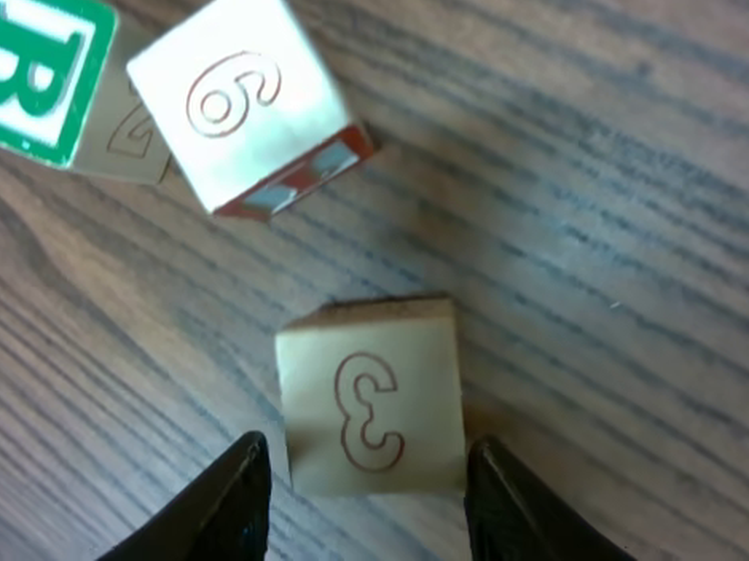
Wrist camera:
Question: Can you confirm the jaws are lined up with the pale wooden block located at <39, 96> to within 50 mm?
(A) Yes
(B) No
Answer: B

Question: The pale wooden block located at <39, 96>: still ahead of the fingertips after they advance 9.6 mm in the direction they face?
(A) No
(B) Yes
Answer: B

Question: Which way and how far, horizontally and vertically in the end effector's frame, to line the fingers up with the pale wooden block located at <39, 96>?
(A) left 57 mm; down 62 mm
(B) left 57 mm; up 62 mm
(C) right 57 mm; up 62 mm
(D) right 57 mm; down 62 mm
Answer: B

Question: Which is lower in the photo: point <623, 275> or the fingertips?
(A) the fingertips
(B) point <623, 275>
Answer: A

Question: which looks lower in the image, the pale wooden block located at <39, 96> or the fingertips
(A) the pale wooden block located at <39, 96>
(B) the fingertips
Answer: B

